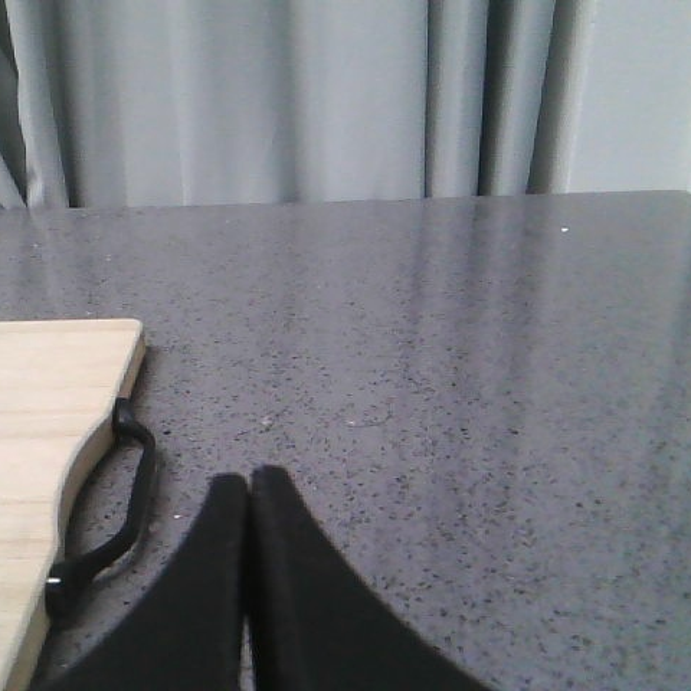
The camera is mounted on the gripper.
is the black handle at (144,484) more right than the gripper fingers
no
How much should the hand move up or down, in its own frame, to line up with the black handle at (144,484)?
It's 7.2 cm down in the gripper's frame.
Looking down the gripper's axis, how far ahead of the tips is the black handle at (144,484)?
It's 12.4 cm.
